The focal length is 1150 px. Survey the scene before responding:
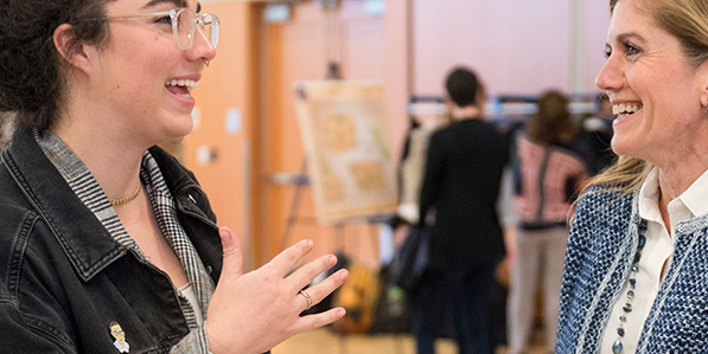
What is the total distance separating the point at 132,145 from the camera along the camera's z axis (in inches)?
63.9

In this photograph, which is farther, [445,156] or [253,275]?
[445,156]

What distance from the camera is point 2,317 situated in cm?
132

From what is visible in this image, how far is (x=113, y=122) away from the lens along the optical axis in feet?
5.23

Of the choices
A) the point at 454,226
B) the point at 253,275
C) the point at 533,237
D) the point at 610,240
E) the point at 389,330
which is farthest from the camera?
the point at 389,330

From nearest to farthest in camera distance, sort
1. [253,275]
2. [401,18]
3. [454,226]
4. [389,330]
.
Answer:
[253,275], [454,226], [389,330], [401,18]

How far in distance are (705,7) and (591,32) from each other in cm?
701

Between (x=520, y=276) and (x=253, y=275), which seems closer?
(x=253, y=275)

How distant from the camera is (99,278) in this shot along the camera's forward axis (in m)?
1.46

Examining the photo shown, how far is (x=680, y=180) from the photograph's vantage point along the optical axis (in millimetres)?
1793

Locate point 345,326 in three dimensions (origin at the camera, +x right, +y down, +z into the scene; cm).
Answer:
(-6, 108, 827)

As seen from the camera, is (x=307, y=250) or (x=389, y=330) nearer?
(x=307, y=250)

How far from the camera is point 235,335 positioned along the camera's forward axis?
1.36 m

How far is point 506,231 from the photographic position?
869 centimetres

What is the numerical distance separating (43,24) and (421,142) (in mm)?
5279

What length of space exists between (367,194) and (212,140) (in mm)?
4955

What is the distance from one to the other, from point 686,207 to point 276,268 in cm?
69

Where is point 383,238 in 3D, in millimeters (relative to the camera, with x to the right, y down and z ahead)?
(256, 529, 9852)

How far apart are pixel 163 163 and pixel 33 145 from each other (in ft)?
0.98

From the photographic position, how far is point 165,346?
150cm

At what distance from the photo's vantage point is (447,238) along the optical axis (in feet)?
18.8

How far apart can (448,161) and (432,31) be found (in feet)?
13.6

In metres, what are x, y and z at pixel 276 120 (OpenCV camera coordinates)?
(-0.76, -0.57, 11.57)
